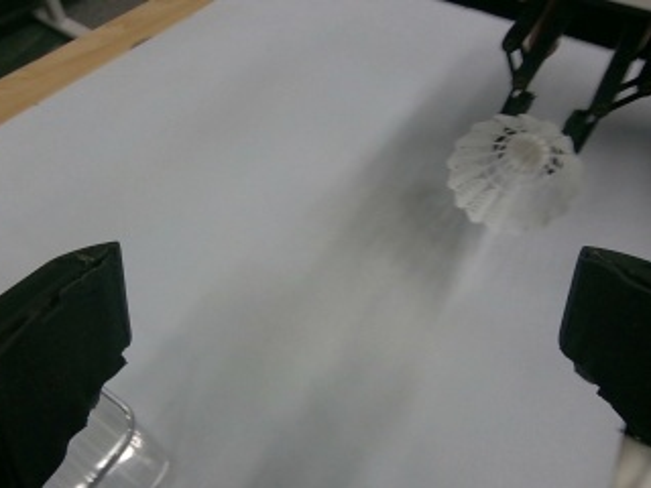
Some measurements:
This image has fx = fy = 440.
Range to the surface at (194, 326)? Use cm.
27 centimeters

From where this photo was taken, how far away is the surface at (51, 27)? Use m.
1.53 meters

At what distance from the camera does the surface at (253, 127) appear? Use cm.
38 centimeters

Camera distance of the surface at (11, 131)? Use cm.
36 centimeters

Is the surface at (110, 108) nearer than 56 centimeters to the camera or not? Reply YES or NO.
YES

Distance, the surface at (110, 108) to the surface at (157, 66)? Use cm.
7 centimeters

